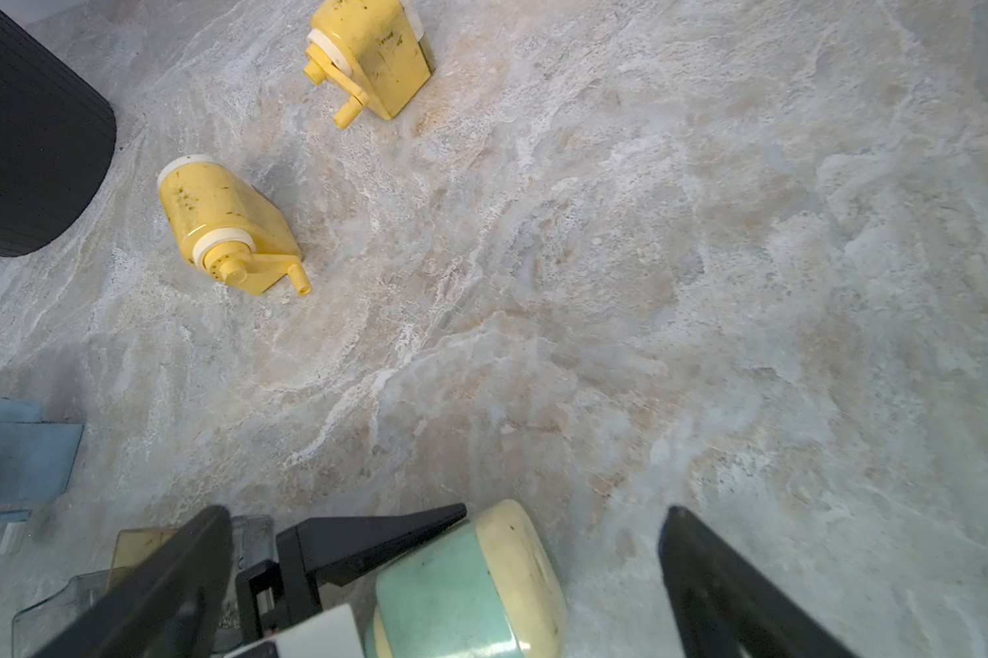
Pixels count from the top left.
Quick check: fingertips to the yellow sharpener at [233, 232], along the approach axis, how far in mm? 189
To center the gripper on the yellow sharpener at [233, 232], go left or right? left
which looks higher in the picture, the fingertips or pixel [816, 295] pixel [816, 295]
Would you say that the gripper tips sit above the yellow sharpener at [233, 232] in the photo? no
